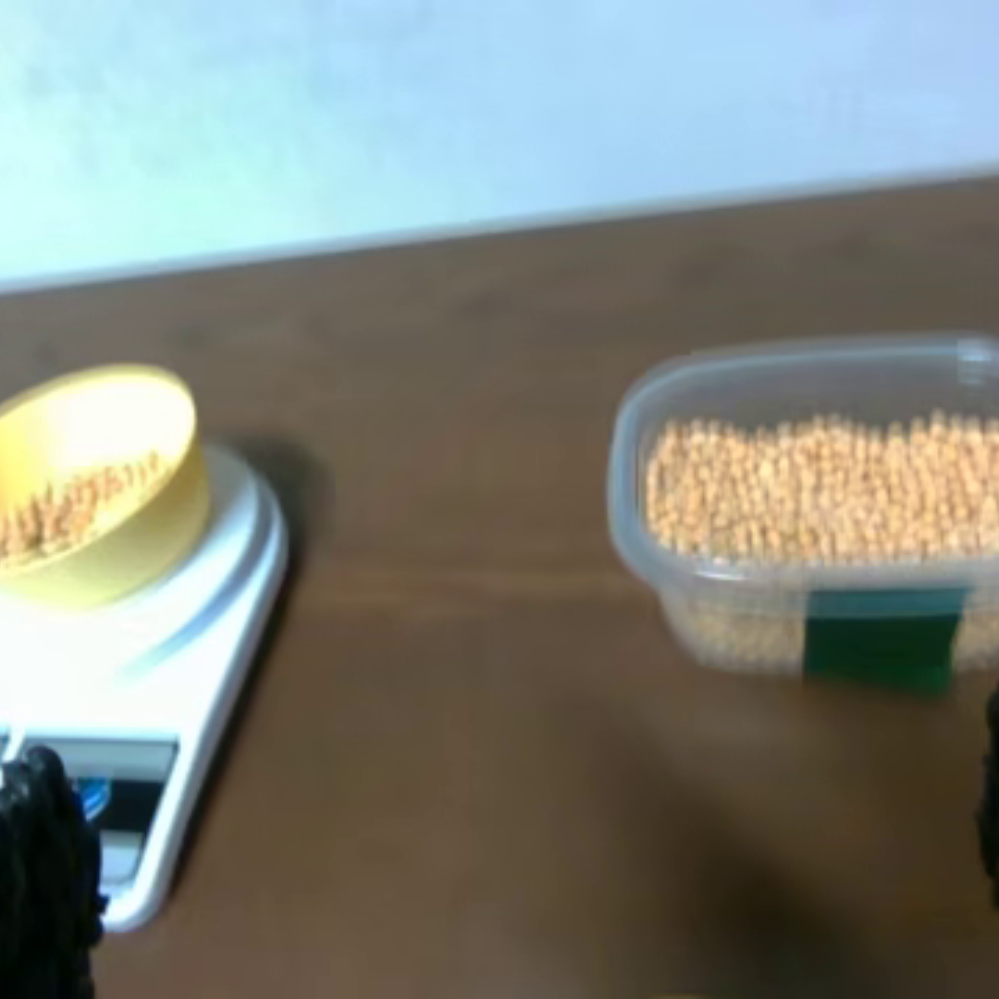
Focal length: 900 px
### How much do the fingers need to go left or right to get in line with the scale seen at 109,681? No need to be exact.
16 cm to the left

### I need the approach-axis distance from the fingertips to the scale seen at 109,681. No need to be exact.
22 cm

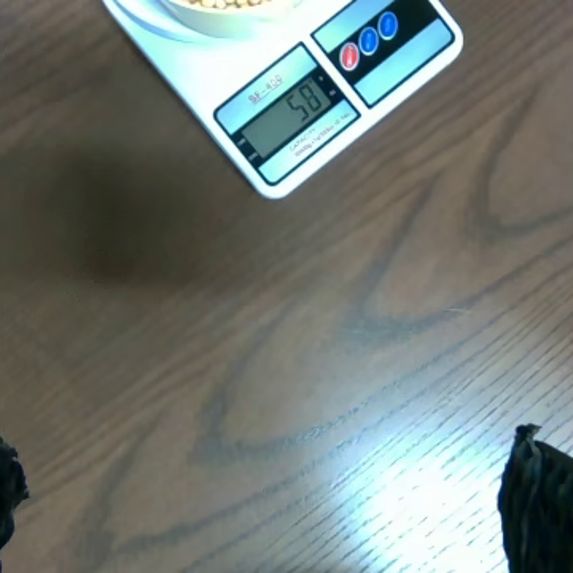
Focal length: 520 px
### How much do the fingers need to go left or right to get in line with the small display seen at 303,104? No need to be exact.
2 cm to the right

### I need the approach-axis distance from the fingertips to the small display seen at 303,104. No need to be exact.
24 cm

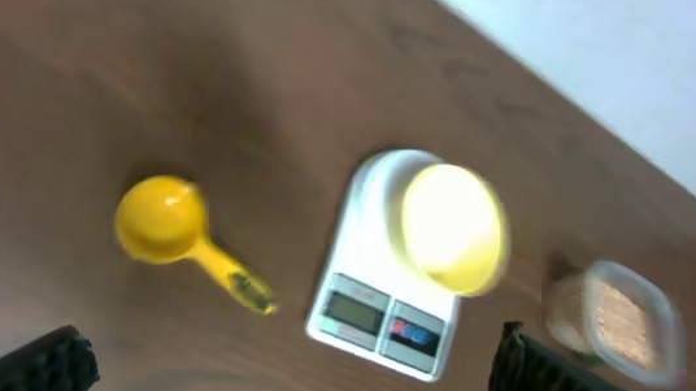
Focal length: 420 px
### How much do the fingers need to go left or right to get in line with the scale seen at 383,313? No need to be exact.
8 cm to the right

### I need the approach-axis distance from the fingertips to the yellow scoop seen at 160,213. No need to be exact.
22 cm

